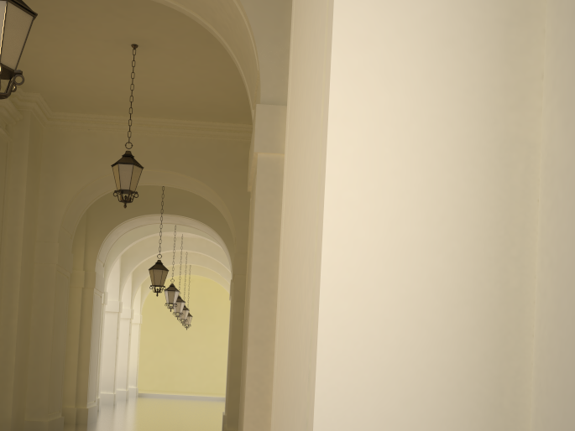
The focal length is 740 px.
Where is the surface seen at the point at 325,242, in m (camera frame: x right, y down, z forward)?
(0.09, 0.07, 1.88)

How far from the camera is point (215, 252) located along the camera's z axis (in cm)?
2856

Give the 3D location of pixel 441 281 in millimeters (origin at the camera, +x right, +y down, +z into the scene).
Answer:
(391, 168, 1884)

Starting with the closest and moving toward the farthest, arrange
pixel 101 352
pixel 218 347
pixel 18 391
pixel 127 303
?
pixel 18 391
pixel 101 352
pixel 127 303
pixel 218 347

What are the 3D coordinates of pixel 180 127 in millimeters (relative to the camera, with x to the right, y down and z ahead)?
(-2158, -1756, 15240)

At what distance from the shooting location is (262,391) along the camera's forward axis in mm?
6165

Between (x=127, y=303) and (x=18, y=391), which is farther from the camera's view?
(x=127, y=303)

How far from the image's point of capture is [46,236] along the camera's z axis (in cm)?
1466

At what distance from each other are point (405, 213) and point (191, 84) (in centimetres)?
1182

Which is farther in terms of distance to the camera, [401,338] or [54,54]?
[54,54]

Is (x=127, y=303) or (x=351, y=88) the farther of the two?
(x=127, y=303)

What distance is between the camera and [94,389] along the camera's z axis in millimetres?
19394

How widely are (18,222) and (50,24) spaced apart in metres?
4.07

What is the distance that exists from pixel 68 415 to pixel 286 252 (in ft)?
55.5

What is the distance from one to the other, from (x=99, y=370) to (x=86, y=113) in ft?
37.0

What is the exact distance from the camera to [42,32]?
37.8 feet

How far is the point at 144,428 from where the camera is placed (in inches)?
715

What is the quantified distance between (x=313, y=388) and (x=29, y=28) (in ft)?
13.1

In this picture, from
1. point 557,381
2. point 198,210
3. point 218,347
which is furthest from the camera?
point 218,347

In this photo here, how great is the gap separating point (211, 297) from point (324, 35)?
39.6 m

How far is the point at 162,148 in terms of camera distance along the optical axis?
15248mm

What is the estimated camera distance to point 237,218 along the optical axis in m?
15.1

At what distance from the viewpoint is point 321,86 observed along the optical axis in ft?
6.99
